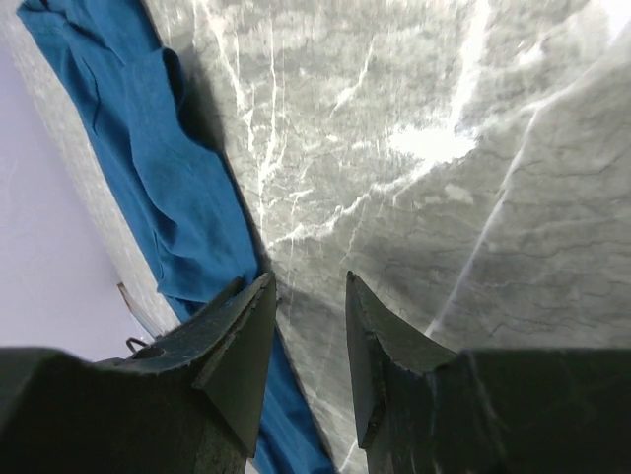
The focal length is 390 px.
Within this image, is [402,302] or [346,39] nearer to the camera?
[346,39]

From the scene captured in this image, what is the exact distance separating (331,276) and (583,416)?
0.515 ft

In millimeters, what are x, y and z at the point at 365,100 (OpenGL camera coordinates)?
(14, 43, -124)

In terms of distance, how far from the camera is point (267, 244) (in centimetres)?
22.1

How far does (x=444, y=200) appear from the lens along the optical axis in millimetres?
120

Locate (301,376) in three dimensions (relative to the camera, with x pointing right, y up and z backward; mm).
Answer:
(-15, -100, -274)

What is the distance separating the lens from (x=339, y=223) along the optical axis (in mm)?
163

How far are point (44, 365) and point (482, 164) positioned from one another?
0.338 feet

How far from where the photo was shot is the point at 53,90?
1.462ft

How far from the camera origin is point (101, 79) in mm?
269

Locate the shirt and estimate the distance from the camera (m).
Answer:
(149, 167), 0.226 m

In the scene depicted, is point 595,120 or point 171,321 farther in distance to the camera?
point 171,321

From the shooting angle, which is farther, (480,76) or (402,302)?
(402,302)

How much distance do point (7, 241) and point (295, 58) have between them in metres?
0.736

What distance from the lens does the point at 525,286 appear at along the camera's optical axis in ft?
0.368

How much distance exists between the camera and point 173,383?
54 mm

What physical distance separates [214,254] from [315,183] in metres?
0.114

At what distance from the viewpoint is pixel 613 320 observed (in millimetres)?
98
